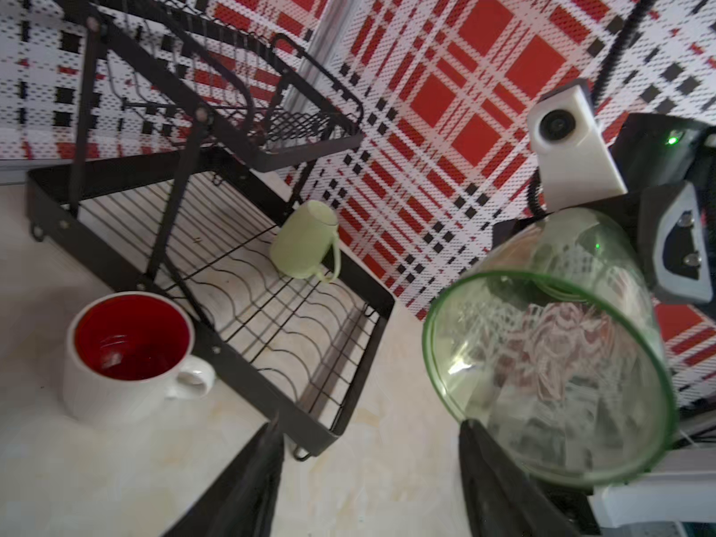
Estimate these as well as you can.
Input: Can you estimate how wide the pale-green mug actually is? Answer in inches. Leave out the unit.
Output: 4
